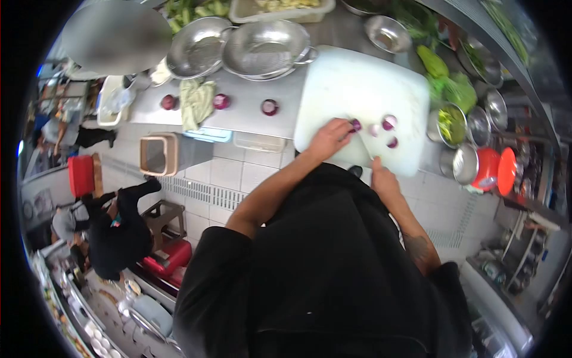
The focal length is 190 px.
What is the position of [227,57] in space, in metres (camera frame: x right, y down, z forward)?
(-0.200, -0.344, 0.386)

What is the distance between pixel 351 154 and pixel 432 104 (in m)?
0.335

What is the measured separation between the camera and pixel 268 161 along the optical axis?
1.389m

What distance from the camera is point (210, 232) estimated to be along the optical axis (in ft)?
0.881

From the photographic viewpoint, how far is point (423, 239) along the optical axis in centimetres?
34.6

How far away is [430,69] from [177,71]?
0.826 metres

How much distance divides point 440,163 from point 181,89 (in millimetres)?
939

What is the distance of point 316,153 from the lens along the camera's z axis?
44.9cm

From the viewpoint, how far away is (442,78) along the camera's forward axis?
0.376 metres

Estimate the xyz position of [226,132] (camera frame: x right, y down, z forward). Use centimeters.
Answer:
(-41.5, -28.5, 95.3)

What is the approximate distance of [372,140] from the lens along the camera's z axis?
470 mm

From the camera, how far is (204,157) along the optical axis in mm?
1278

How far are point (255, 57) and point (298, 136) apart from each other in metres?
0.281

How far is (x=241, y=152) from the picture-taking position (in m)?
1.371

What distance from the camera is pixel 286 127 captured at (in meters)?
0.537

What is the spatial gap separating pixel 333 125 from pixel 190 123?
0.466 m

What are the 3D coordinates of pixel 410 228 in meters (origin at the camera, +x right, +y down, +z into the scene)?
(0.255, 0.104, 0.366)
